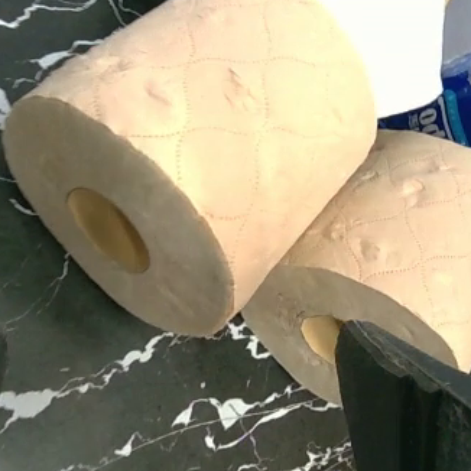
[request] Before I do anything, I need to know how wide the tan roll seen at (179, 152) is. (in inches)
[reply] Approximately 4 in
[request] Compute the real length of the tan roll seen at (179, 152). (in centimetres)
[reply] Approximately 14 cm
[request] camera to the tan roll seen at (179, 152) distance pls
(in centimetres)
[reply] Approximately 17 cm
